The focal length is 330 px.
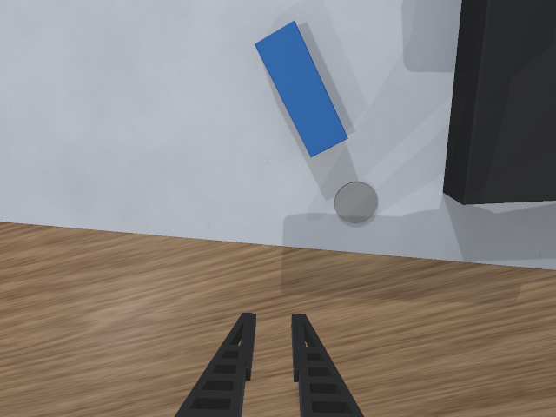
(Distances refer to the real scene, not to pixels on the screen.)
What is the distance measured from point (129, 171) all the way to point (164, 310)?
0.299 feet

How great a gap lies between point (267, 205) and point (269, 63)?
0.074m

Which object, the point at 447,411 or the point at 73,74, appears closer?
the point at 73,74

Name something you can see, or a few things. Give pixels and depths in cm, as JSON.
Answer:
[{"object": "coin", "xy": [355, 202], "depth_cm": 18.3}, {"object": "block", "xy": [301, 89], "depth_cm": 15.2}]

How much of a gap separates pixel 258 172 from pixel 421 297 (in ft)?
0.412

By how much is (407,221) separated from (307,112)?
0.085m

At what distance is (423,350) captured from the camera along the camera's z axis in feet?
0.706

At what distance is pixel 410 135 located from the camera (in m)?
0.172

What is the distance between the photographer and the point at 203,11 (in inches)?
6.20

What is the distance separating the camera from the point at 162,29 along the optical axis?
160 millimetres

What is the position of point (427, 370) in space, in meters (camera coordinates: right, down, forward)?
(0.100, 0.108, 0.220)

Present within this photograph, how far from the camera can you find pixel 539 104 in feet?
0.469

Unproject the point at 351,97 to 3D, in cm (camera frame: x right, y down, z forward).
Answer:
(3.7, -5.6, 16.7)

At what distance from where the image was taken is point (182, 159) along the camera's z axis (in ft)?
0.592

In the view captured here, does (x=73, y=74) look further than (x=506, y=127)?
Yes

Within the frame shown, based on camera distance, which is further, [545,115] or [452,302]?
[452,302]

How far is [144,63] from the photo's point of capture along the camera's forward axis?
0.543 feet

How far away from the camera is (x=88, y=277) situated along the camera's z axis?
0.678ft
